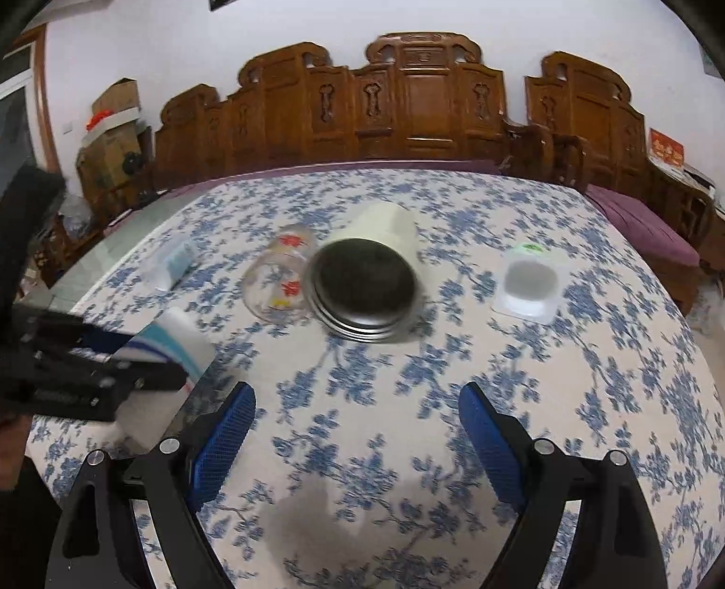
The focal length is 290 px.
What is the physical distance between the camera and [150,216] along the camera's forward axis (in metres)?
0.693

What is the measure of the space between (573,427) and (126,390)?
0.278m

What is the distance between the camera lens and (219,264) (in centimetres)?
37.2

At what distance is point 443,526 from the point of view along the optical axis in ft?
0.393

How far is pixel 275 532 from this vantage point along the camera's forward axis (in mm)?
122

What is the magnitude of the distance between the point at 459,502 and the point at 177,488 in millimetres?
149

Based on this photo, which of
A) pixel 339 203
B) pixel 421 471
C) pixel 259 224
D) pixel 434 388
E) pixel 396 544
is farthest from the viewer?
pixel 339 203

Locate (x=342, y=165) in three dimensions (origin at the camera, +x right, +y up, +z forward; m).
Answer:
(-0.085, 0.559, 1.167)

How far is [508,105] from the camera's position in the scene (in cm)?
99.6

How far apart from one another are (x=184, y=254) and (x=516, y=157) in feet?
3.324

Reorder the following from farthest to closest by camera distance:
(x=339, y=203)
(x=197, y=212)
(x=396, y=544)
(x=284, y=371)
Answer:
(x=197, y=212) → (x=339, y=203) → (x=284, y=371) → (x=396, y=544)

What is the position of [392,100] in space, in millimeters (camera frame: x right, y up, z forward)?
(136, 872, 1088)

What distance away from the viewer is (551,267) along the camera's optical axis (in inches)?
8.18

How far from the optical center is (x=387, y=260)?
0.770ft

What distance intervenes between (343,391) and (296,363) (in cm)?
4.9

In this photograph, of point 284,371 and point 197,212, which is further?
point 197,212

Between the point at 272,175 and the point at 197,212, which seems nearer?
the point at 197,212

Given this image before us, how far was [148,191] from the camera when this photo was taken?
1.470m

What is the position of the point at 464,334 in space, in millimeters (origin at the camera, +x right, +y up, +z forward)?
(86, -33, 233)

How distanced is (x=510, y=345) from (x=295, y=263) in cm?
19.6

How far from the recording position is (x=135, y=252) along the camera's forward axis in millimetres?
479

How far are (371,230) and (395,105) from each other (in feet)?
3.961
